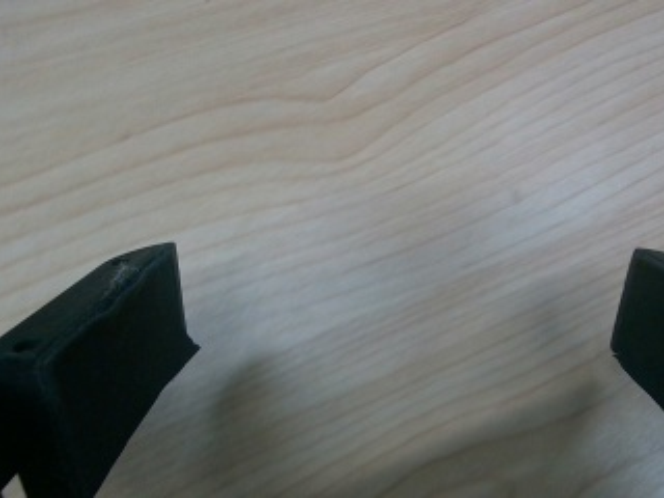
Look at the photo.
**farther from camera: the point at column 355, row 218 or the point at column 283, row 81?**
That's the point at column 283, row 81.

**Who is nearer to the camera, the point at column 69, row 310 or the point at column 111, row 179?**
The nearer one is the point at column 69, row 310.

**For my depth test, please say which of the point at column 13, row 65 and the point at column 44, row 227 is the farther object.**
The point at column 13, row 65 is further.

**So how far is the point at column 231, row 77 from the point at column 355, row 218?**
My estimate is 0.073m.

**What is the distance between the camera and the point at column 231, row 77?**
0.157m.

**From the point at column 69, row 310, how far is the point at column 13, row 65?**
Looks like 0.156m.

